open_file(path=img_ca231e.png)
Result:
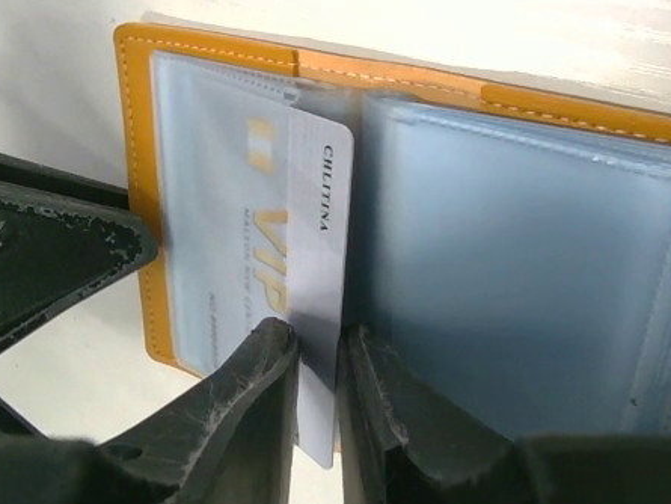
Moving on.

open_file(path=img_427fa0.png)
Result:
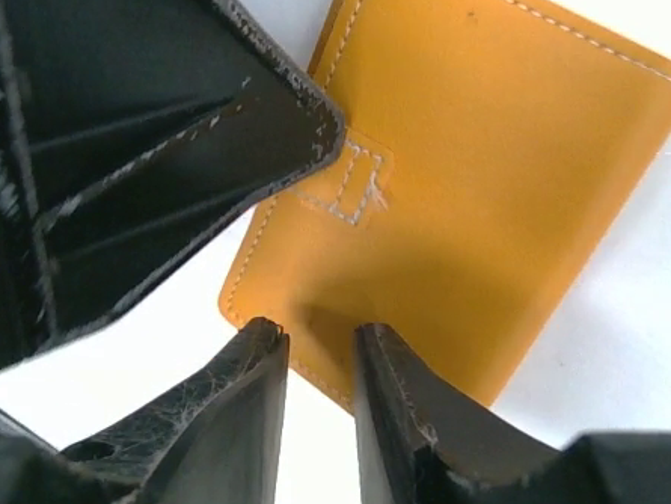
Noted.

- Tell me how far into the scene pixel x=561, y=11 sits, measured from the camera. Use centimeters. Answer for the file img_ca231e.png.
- That's 10.8 centimetres.
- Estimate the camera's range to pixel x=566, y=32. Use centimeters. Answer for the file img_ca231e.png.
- Close to 10.8 centimetres.
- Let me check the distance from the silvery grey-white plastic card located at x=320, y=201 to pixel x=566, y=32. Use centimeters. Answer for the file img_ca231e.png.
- 5.5 centimetres
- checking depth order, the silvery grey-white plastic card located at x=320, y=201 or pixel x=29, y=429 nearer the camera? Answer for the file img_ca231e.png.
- The silvery grey-white plastic card located at x=320, y=201, I think.
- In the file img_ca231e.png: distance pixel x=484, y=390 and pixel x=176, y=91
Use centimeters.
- Around 10.1 centimetres, point to point.
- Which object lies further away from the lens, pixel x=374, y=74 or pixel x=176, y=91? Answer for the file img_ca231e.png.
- Pixel x=176, y=91 is further away.
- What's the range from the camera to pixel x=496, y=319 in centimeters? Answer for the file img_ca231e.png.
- I'd say 12.3 centimetres.
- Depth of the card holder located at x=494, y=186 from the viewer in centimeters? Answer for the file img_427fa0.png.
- Depth: 14.2 centimetres.
